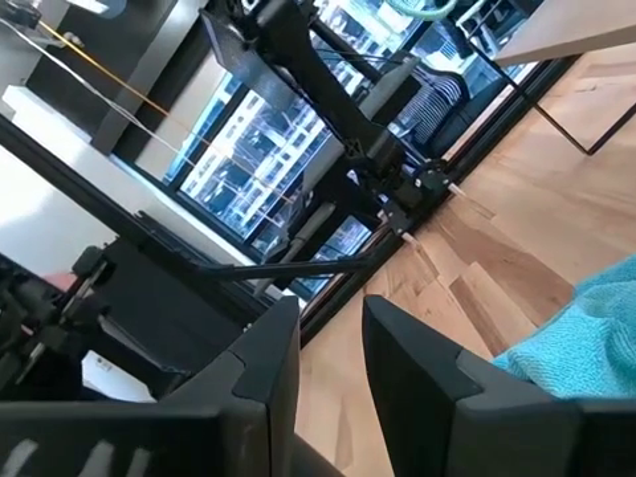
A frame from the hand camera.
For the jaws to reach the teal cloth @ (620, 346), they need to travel 16 cm to the right, 8 cm down and 9 cm forward.
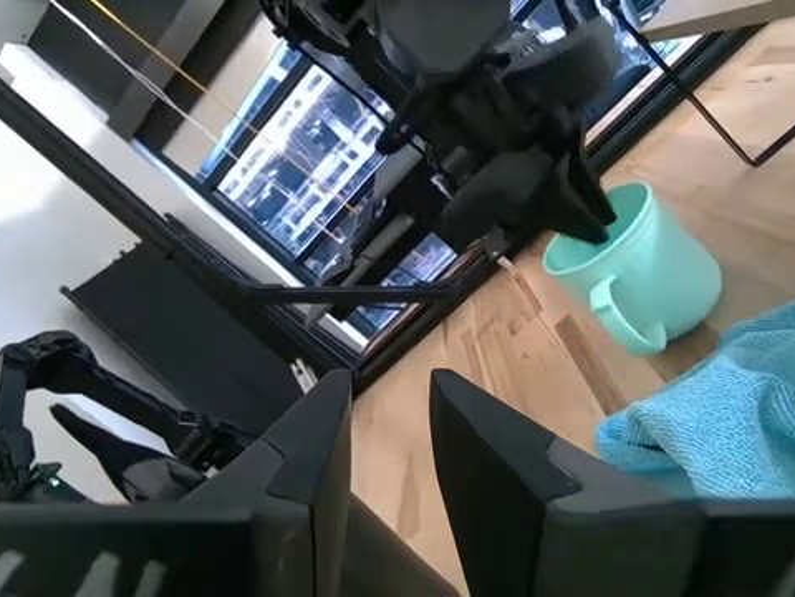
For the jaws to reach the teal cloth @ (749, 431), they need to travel 15 cm to the right, 7 cm down and 9 cm forward.
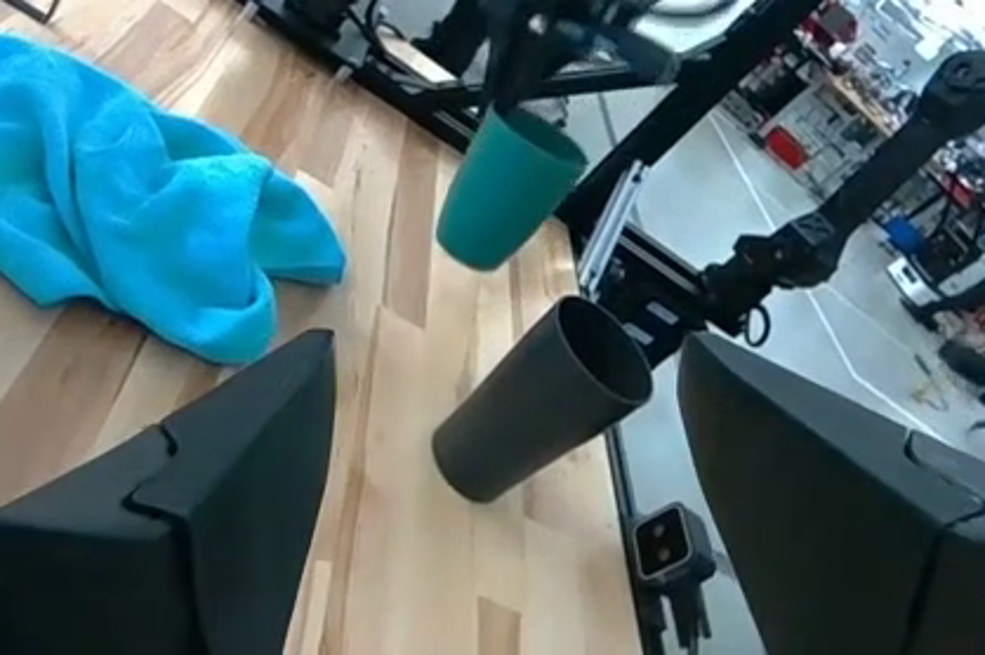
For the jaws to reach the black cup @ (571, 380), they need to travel 5 cm to the right, 16 cm down and 27 cm forward.
